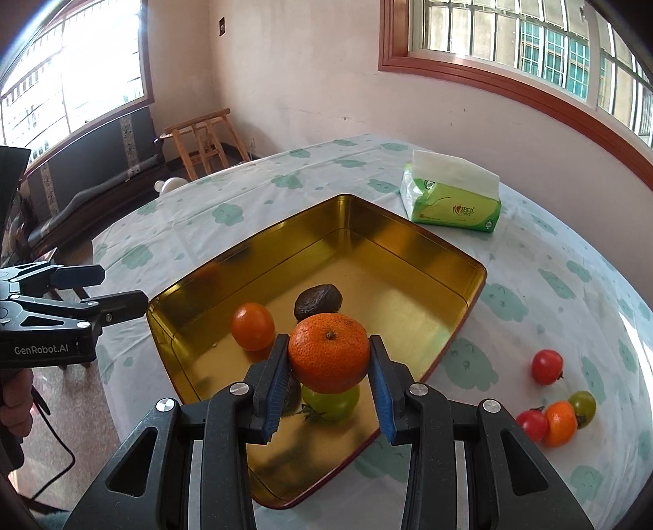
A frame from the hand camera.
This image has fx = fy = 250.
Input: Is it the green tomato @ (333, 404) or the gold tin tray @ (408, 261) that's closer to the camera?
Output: The green tomato
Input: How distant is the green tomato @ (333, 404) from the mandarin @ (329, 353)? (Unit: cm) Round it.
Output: About 6 centimeters
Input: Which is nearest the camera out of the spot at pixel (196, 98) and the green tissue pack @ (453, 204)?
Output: The green tissue pack @ (453, 204)
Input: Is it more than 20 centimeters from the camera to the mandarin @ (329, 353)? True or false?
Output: False
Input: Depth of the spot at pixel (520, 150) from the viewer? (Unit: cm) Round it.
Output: About 50 centimeters
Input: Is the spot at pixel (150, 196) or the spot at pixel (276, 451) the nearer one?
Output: The spot at pixel (276, 451)
